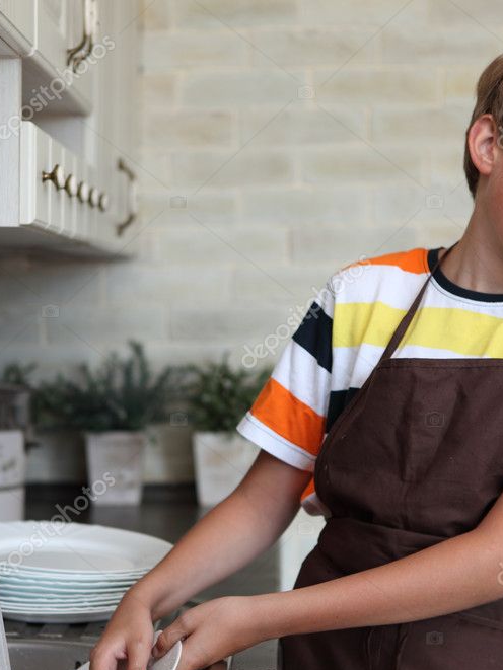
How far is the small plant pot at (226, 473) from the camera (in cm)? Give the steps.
Edges: (208, 432), (208, 509)
Real span ≈ 15.4 cm
Span in the image = 509 - 432 = 77 px
Focal length ≈ 1120 px
Depth = focal length × real span / span in the image = 1120 × 15.4 / 77 = 224.0 cm
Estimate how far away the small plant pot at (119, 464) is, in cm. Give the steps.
Edges: (115, 431), (115, 506)
Real span ≈ 15.2 cm
Span in the image = 506 - 431 = 75 px
Depth = focal length × real span / span in the image = 1120 × 15.2 / 75 = 227.0 cm
